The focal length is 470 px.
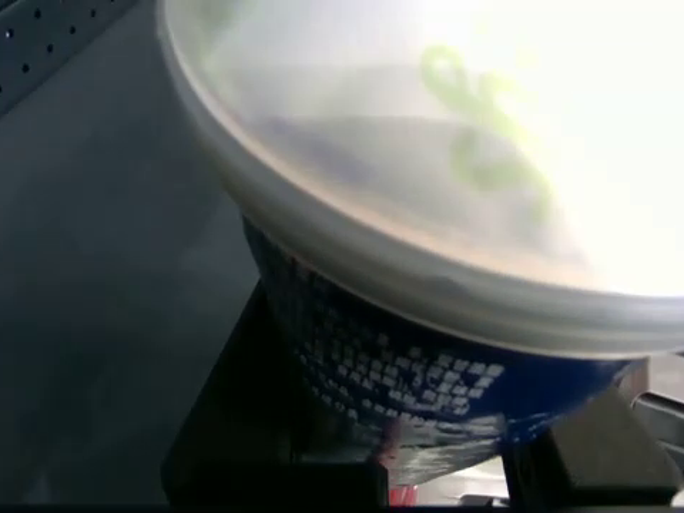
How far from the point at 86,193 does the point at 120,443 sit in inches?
6.03

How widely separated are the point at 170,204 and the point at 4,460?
15.3 centimetres

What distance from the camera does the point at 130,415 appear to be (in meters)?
0.220

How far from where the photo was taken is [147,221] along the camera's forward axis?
0.916ft

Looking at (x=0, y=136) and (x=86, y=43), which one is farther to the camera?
(x=86, y=43)

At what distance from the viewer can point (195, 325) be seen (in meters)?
0.248

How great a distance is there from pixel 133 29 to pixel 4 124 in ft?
0.438

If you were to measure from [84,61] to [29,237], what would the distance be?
16.3 centimetres

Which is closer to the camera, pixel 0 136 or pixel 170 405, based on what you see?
pixel 170 405

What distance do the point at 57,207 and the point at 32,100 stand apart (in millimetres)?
102

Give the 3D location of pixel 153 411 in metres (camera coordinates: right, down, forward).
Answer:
(-0.090, 0.074, 0.223)

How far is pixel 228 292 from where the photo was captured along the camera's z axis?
26.0cm

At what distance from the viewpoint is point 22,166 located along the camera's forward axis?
0.953 feet

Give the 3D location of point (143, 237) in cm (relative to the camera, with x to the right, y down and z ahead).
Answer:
(-11.5, -1.1, 27.3)

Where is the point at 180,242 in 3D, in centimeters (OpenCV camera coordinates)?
(-9.4, -0.8, 27.4)

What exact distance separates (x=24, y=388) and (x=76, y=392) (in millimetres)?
23

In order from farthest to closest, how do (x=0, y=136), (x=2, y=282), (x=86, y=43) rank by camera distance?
(x=86, y=43) > (x=0, y=136) > (x=2, y=282)

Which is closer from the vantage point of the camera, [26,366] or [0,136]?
[26,366]

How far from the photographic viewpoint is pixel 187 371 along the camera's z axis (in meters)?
0.234

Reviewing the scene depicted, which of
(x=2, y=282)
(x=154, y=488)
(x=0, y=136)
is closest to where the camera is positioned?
(x=154, y=488)

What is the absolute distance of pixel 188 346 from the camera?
0.241 metres

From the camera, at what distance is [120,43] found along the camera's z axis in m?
0.371

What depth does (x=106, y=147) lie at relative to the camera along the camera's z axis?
0.308 m
